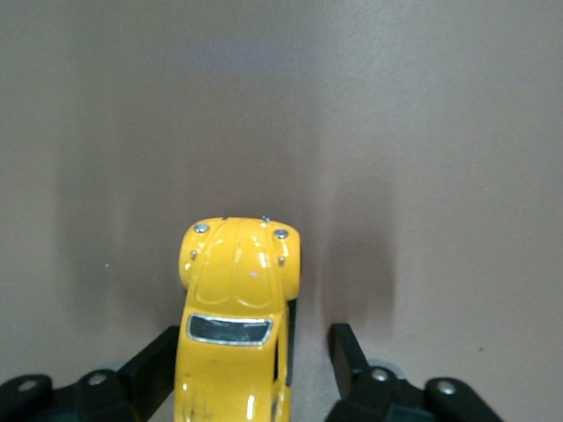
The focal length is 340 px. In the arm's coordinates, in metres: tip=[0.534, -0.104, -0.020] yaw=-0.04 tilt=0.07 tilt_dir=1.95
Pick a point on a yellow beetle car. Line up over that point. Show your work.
Yellow beetle car: pixel (236, 300)
Going straight down, the gripper lands at: (261, 336)
Error right in the picture ≈ -0.003 m
Error up in the picture ≈ 0.033 m
Picture right, in the arm's axes = (cos(yaw), sin(yaw)) = (cos(-0.04), sin(-0.04)) = (0.999, -0.040)
Picture up, in the arm's axes = (-sin(yaw), cos(yaw)) = (0.040, 0.999)
Move = error right · picture right + error up · picture up = -0.003 · (0.999, -0.040) + 0.033 · (0.040, 0.999) = (-0.002, 0.033) m
New position = tip + move = (0.534, -0.104) + (-0.002, 0.033) = (0.532, -0.071) m
Length of the move = √((-0.002)² + 0.033²) = 0.033 m
Lined up to begin with (within 0.02 m)? 0.033 ≥ 0.02, so no
